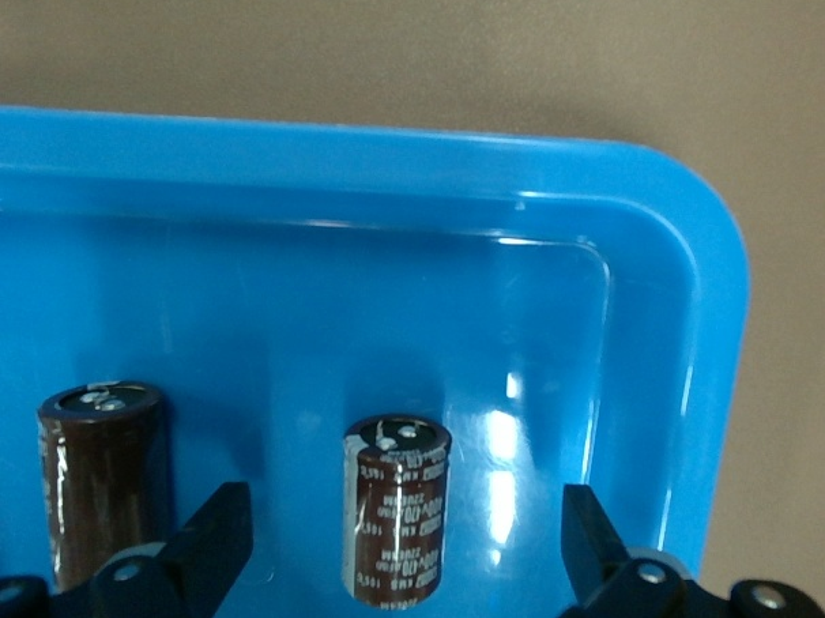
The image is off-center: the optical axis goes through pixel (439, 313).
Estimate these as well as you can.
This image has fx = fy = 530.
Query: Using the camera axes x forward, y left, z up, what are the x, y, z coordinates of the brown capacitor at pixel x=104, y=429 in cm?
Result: (13.7, 8.8, -3.0)
